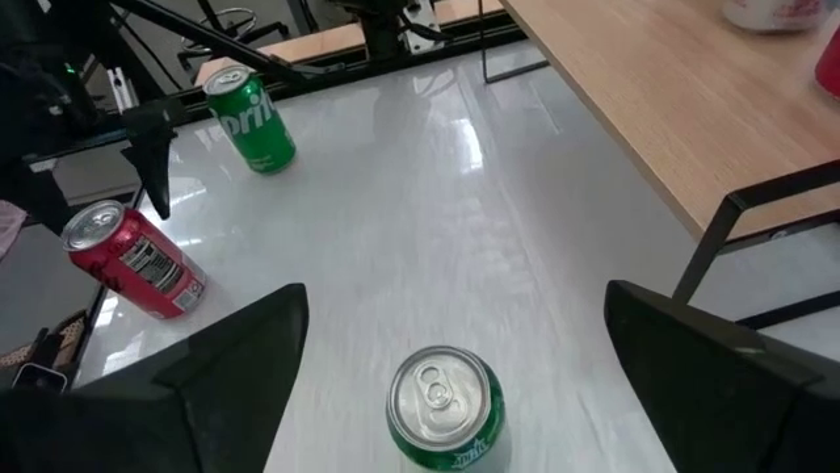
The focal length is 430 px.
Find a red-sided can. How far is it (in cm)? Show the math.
Position in the image: (118, 247)
Edges: (114, 289), (156, 229)
Size in pixels = √((156 - 114)² + (289 - 229)²) = 73 px
Real size ≈ 6.4 cm
Depth = focal length × real size / size in pixels = 430 × 6.4 / 73 = 37.7 cm
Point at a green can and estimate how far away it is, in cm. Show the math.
Position in the image: (240, 104)
Edges: (225, 133), (274, 106)
Size in pixels = √((274 - 225)² + (133 - 106)²) = 56 px
Real size ≈ 6.4 cm
Depth = focal length × real size / size in pixels = 430 × 6.4 / 56 = 49.1 cm
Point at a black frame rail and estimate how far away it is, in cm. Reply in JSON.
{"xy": [818, 176], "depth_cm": 19.1}
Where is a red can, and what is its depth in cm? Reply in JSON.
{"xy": [827, 72], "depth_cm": 25.7}
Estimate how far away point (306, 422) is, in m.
0.351
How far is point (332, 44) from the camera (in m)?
0.742
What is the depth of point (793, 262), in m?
0.354
